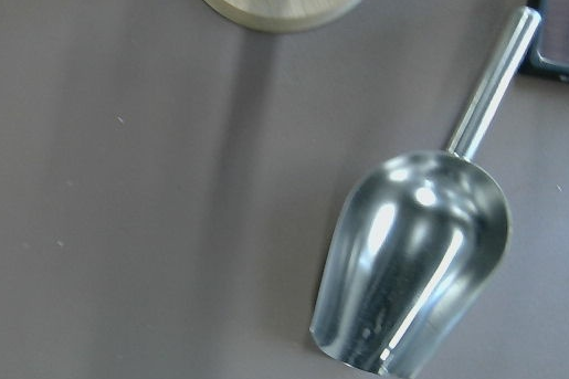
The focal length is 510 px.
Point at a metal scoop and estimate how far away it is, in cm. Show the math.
Location: (420, 241)
Edge pixels: (394, 159), (508, 231)
Apparent size = √((508 - 394)² + (231 - 159)²) = 135 px
Real size ≈ 7.7 cm
Distance = focal length · real size / apparent size = 510 · 7.7 / 135 = 29.1 cm
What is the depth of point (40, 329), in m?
0.350
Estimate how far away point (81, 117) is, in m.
0.360
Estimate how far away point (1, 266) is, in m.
0.355
